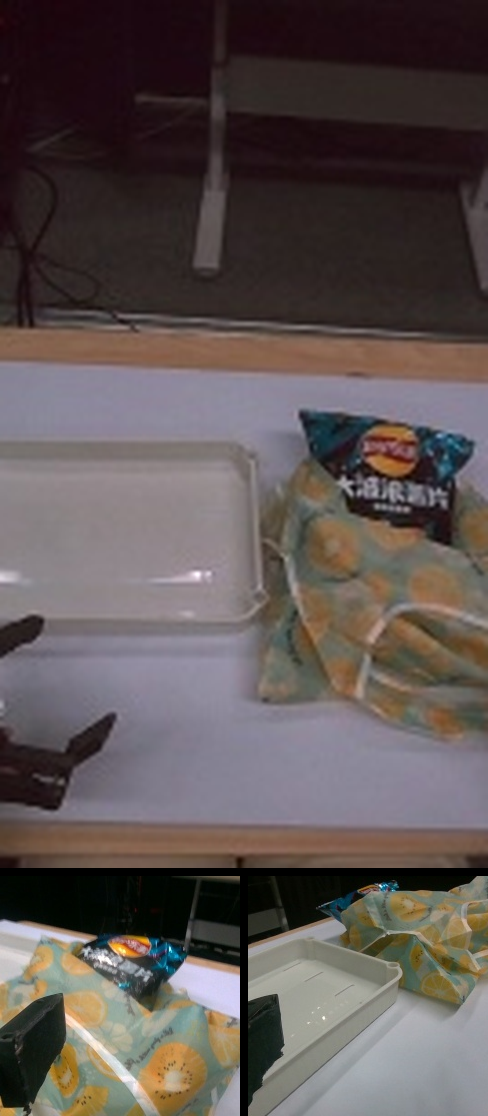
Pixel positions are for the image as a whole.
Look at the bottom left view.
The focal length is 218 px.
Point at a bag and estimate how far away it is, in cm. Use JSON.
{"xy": [120, 1051], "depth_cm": 15.9}
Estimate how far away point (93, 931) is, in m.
1.722
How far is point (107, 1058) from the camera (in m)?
0.150
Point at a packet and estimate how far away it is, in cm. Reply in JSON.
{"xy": [135, 963], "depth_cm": 28.7}
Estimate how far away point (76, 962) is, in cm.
23.4
